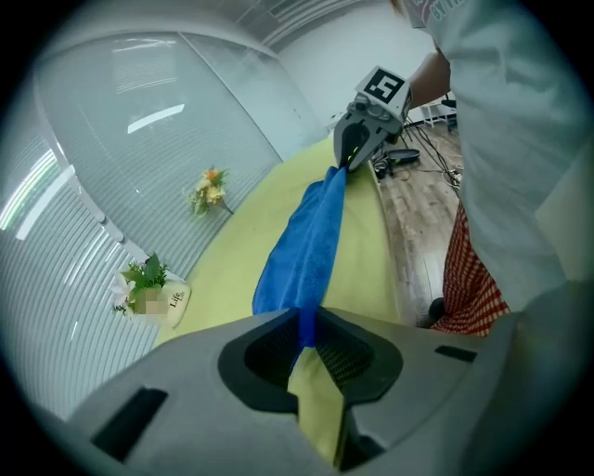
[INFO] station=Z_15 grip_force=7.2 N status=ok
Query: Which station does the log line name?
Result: Z_15
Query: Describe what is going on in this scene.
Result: Two grippers hold a blue cloth stretched between them over a yellow-green table. A person in a light top and red checked clothing stands on the right. Flowers sit along the left side of the table, next to a panelled wall with horizontal lines.
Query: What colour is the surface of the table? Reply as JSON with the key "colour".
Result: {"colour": "yellow-green"}
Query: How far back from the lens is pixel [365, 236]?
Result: 16 centimetres
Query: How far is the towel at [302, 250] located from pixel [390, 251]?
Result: 10 centimetres
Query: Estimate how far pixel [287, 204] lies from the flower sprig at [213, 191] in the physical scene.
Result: 39 centimetres
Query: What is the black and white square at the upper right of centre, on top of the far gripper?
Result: It is a square marker with a black and white pattern.
